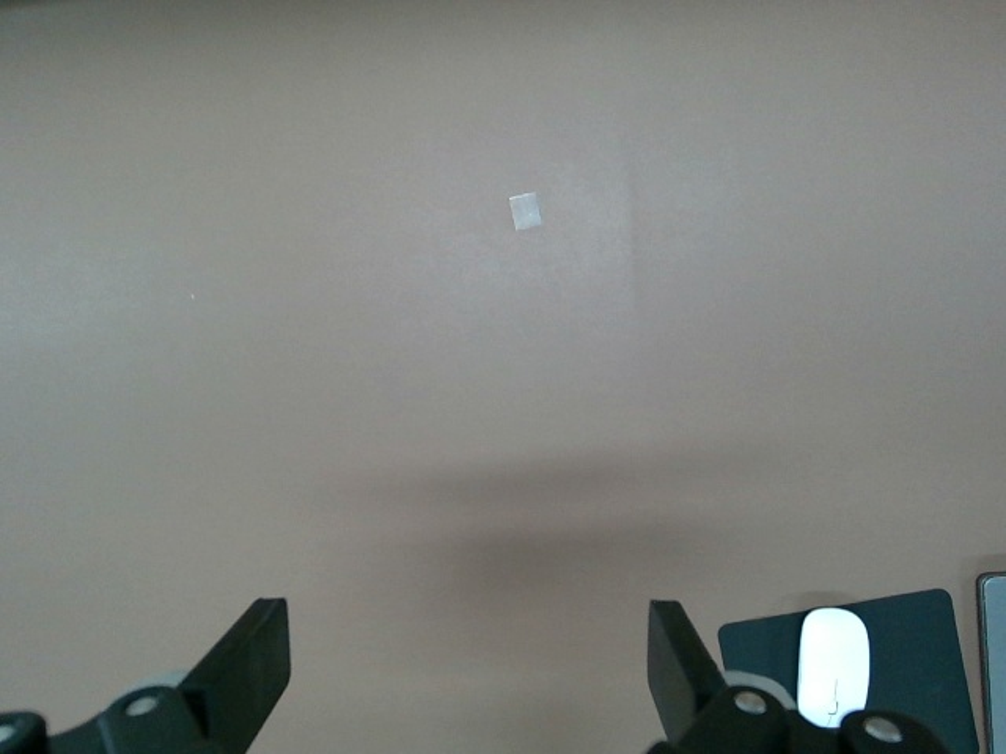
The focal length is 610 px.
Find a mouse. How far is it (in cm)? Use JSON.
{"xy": [833, 676], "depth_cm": 53.8}
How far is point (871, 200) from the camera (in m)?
0.517
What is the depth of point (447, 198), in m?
0.551
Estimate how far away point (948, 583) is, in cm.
53.9
